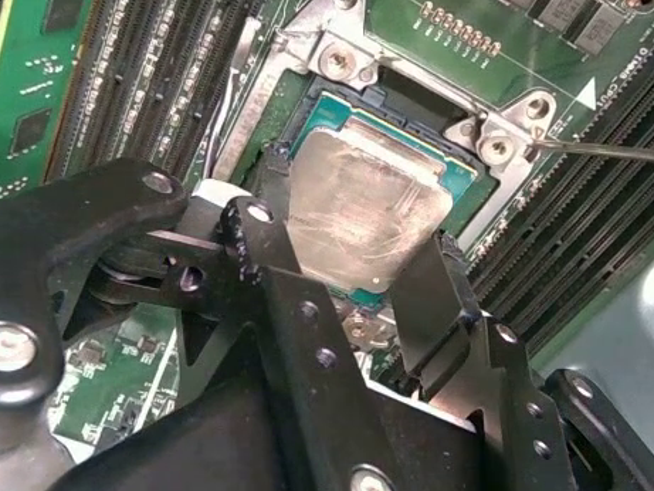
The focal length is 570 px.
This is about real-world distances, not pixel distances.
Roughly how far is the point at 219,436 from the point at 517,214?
120 mm

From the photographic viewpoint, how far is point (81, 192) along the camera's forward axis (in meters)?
0.091

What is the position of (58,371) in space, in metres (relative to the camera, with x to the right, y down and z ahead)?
(-0.030, 0.014, 0.062)

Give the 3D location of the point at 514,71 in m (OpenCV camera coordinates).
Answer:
(0.046, -0.042, 0.138)

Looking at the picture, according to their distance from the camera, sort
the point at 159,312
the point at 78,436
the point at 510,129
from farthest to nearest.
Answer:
the point at 78,436, the point at 159,312, the point at 510,129

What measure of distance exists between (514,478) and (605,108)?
0.346 ft

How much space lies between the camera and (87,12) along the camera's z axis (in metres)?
0.123

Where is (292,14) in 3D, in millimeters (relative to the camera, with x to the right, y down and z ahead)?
(-8, -53, 130)

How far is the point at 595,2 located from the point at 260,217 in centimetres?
8.8

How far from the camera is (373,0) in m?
0.129

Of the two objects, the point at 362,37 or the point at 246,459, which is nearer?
the point at 246,459

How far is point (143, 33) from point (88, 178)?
0.052m

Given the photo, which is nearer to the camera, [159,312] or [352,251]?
[352,251]

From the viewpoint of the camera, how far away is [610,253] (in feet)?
0.549

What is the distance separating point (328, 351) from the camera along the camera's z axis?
0.080m

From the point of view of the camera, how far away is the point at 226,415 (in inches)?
2.73

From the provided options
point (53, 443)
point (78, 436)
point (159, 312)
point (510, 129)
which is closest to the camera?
point (53, 443)

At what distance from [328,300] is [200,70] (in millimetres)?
74

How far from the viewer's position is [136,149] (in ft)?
0.479

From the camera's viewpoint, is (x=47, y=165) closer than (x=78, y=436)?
Yes

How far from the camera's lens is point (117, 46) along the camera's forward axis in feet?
0.432

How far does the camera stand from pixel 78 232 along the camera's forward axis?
0.082 metres

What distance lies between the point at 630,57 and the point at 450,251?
0.063 metres
